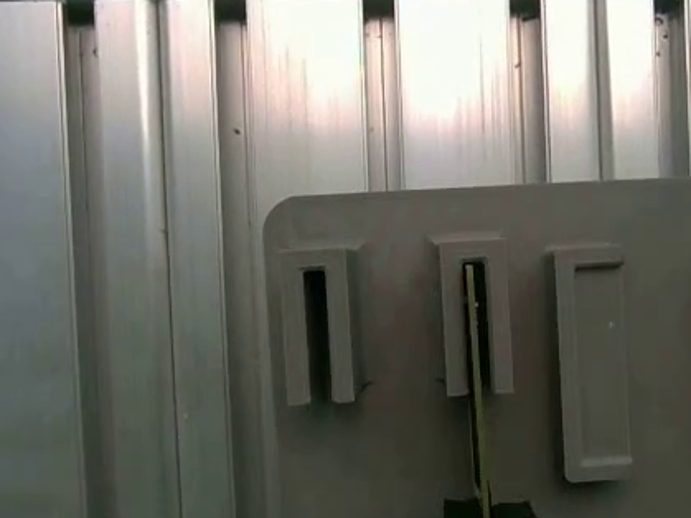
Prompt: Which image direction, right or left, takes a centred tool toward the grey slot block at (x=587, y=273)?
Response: Right.

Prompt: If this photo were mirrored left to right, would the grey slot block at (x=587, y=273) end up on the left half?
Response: Yes.

